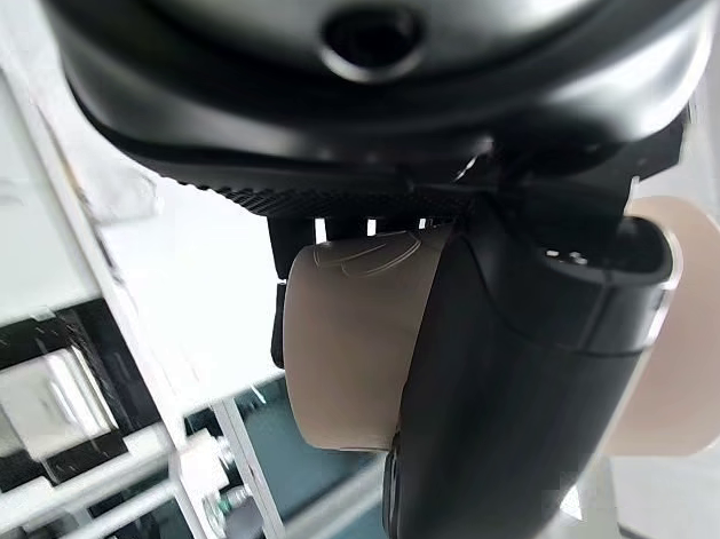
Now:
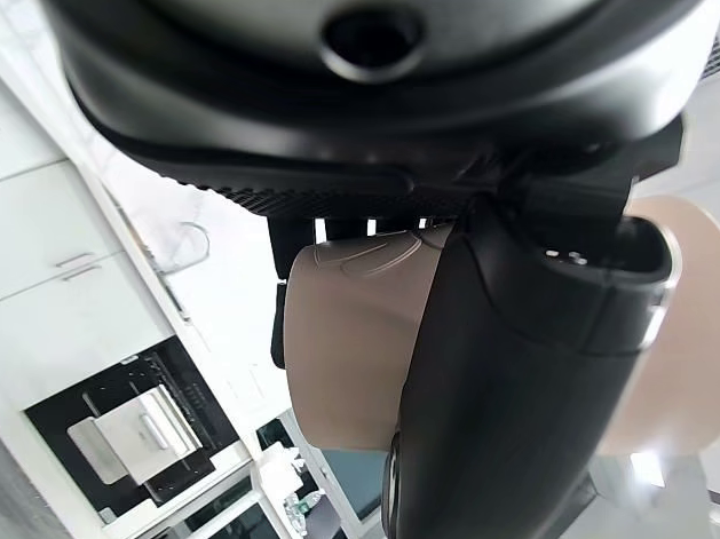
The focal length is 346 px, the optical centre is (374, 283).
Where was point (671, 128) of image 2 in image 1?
on the gripper
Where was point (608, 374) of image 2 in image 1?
on the gripper
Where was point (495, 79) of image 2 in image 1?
on the gripper
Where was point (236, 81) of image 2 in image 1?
on the gripper
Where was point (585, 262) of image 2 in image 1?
on the gripper
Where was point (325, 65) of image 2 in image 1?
on the gripper
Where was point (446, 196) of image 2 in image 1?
on the gripper
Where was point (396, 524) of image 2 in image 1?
on the gripper
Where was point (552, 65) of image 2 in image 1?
on the gripper
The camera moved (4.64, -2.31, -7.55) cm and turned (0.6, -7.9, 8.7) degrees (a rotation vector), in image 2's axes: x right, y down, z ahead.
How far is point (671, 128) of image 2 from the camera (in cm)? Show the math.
Same point in image 1: it moves with the camera, so can't triangulate
Depth ≈ 5.3 cm
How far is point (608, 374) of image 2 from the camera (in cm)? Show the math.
Same point in image 1: it moves with the camera, so can't triangulate
Depth ≈ 5.6 cm
